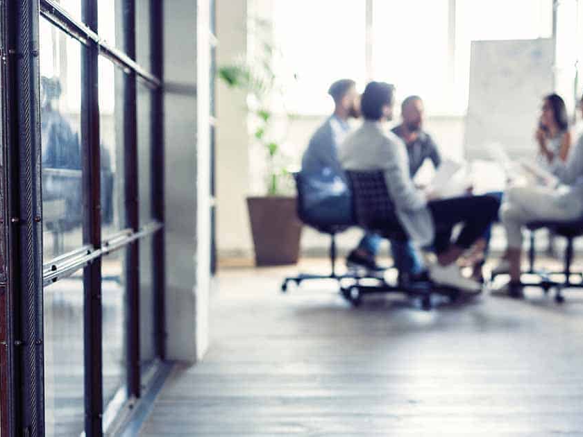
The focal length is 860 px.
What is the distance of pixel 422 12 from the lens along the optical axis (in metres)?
7.49

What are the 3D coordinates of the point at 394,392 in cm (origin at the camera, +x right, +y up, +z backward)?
(36, -60, -298)

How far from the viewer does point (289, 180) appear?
22.3 feet

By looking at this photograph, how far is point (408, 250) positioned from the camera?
5416 mm

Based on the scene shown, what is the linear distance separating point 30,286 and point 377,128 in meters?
3.13

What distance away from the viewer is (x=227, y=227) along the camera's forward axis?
23.2 feet

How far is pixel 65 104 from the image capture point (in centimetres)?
201

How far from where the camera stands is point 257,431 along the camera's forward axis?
2.54 metres

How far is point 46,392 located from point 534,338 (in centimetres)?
257

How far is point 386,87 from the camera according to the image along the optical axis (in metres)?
4.67

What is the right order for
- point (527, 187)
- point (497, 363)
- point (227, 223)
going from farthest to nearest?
point (227, 223) → point (527, 187) → point (497, 363)

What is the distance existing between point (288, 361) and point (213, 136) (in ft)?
10.1

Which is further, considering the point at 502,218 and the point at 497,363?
the point at 502,218

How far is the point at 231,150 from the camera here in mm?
6933

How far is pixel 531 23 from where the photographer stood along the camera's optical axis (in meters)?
6.09

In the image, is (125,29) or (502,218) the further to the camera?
(502,218)

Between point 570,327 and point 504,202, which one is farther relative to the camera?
point 504,202

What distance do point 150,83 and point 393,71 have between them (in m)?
4.58

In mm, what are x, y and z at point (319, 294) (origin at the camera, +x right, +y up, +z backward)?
(173, -467, -5286)

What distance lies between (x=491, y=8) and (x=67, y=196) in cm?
414

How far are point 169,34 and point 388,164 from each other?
1.50 metres

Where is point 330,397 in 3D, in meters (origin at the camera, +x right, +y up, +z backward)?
(0.13, -0.61, -2.91)

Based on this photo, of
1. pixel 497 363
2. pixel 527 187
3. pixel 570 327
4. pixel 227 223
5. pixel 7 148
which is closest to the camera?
pixel 7 148
